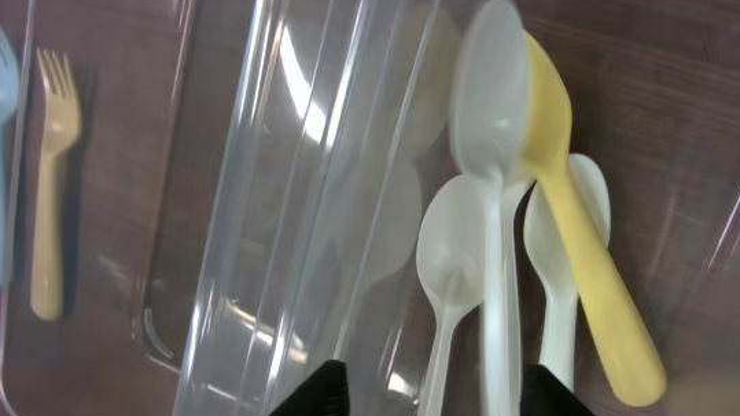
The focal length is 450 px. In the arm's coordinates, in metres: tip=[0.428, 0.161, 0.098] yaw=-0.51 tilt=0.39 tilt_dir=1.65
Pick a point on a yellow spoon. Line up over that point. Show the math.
Yellow spoon: at (625, 346)
Going straight down, the gripper lands at: (487, 276)
Offset right in the picture ≈ 0.055 m
Offset up in the picture ≈ -0.023 m
Picture right, in the arm's axes = (cos(yaw), sin(yaw)) = (cos(-0.51), sin(-0.51)) = (0.873, -0.488)
Picture up, in the arm's axes = (-sin(yaw), cos(yaw)) = (0.488, 0.873)
Move = offset right · picture right + offset up · picture up = 0.055 · (0.873, -0.488) + (-0.023) · (0.488, 0.873) = (0.037, -0.047) m
New position = tip + move = (0.428, 0.161) + (0.037, -0.047) = (0.465, 0.114) m
Distance to move = √(0.037² + (-0.047)²) = 0.060 m
Already lined up (within 0.02 m)? 0.060 ≥ 0.02, so no
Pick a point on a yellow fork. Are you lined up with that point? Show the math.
Yellow fork: at (61, 92)
Going straight down, the gripper lands at: (487, 276)
Offset right in the picture ≈ -0.246 m
Offset up in the picture ≈ 0.090 m
Picture right, in the arm's axes = (cos(yaw), sin(yaw)) = (cos(-0.51), sin(-0.51)) = (0.873, -0.488)
Picture up, in the arm's axes = (-sin(yaw), cos(yaw)) = (0.488, 0.873)
Move = offset right · picture right + offset up · picture up = -0.246 · (0.873, -0.488) + 0.090 · (0.488, 0.873) = (-0.171, 0.199) m
New position = tip + move = (0.428, 0.161) + (-0.171, 0.199) = (0.257, 0.360) m
Distance to move = √((-0.171)² + 0.199²) = 0.262 m
Lined up (within 0.02 m)? 0.262 ≥ 0.02, so no
